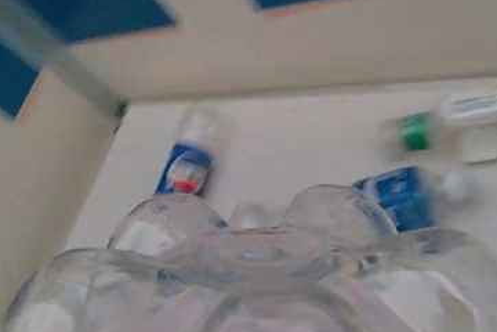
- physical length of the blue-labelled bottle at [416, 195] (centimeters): 9.1
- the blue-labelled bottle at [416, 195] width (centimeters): 6.0
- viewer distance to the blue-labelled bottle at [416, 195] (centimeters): 51.2
